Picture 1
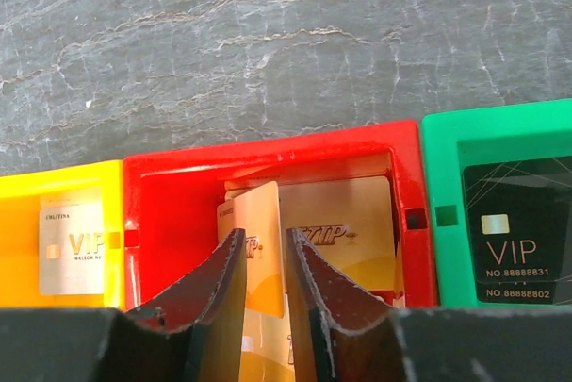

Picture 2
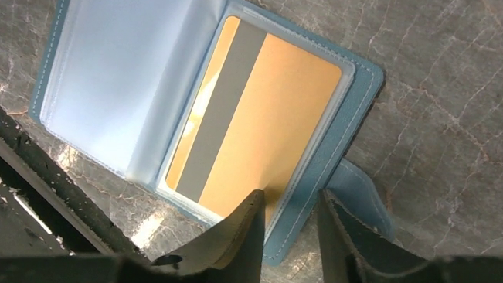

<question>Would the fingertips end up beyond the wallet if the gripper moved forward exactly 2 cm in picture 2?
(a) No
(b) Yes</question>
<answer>(a)</answer>
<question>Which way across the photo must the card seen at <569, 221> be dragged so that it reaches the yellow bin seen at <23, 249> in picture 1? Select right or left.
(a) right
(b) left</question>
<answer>(b)</answer>
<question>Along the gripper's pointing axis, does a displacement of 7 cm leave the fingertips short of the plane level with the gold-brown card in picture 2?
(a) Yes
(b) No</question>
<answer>(b)</answer>
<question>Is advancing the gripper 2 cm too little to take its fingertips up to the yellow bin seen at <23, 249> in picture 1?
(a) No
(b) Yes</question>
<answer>(b)</answer>
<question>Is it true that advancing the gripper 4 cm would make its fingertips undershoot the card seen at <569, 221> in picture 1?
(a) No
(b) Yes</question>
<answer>(a)</answer>
